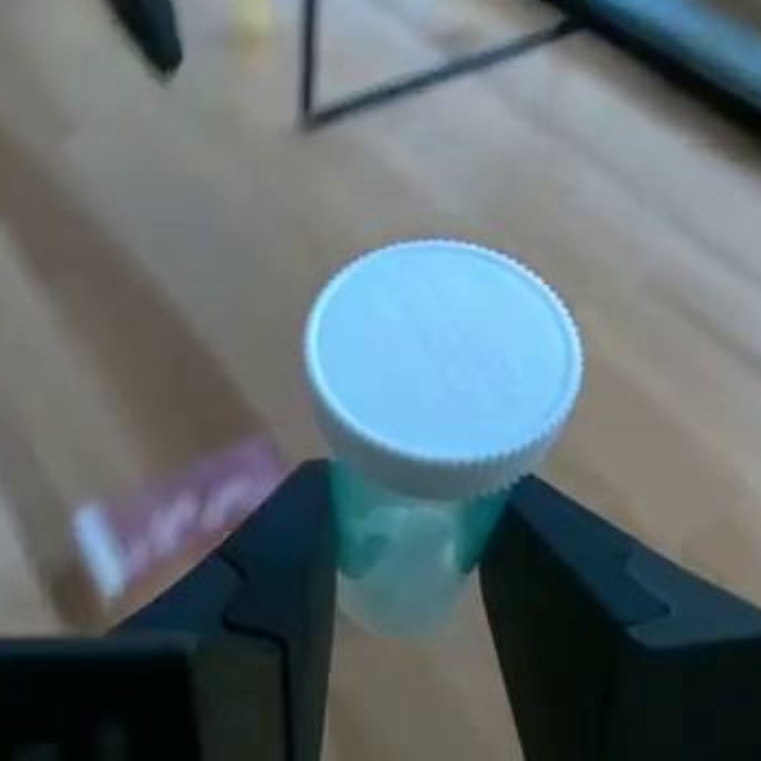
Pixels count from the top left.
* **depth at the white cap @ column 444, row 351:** 3 in
